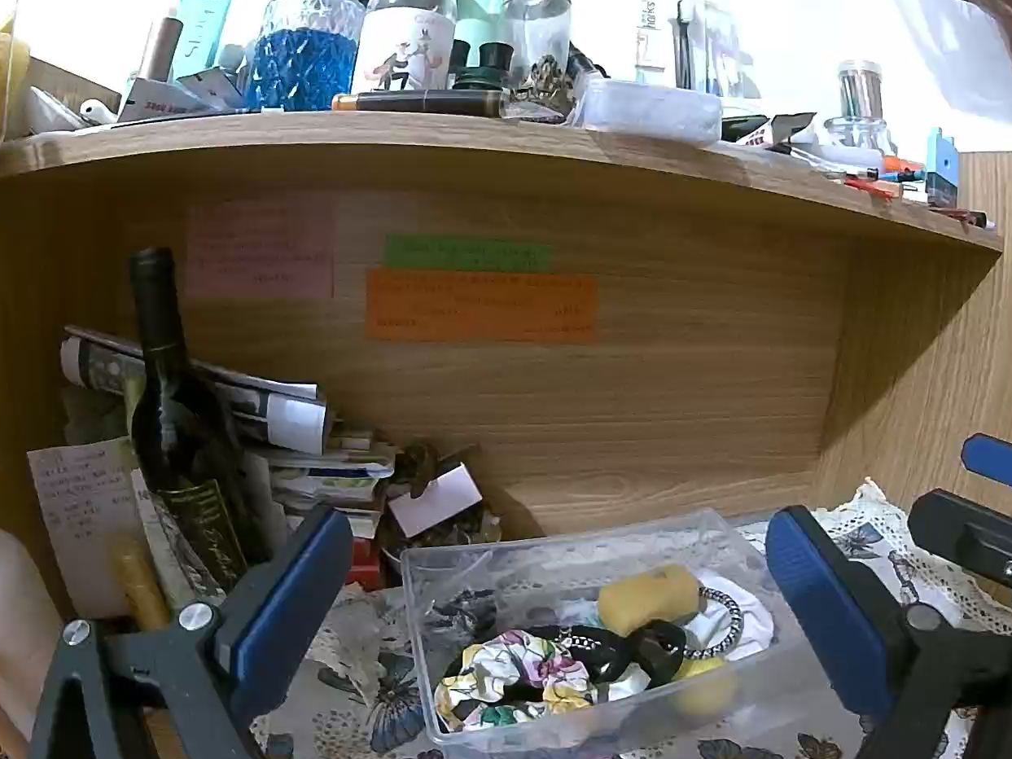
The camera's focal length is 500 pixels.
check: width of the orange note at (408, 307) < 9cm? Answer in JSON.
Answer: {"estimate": true}
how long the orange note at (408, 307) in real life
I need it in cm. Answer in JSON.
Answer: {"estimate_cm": 20.8}
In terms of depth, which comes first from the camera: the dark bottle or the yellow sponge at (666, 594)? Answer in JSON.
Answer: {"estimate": "dark bottle"}
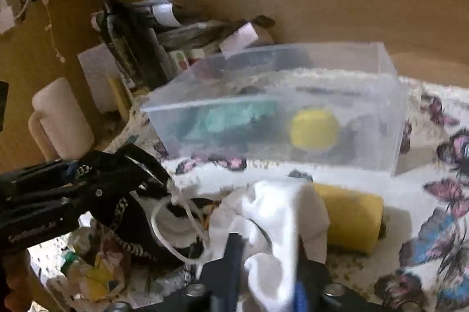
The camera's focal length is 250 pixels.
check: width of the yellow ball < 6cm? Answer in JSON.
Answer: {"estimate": true}
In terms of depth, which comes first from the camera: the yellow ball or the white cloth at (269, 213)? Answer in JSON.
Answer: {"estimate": "white cloth"}
